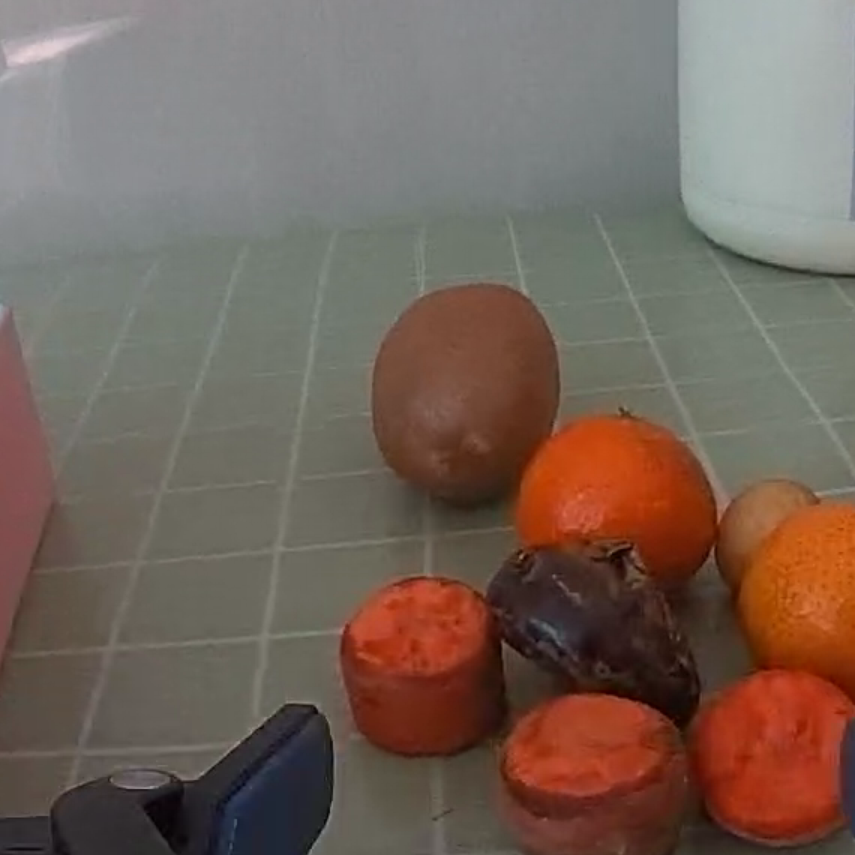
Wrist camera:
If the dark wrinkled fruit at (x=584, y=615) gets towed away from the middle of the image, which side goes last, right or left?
Left
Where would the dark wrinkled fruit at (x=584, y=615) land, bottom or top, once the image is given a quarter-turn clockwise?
Bottom
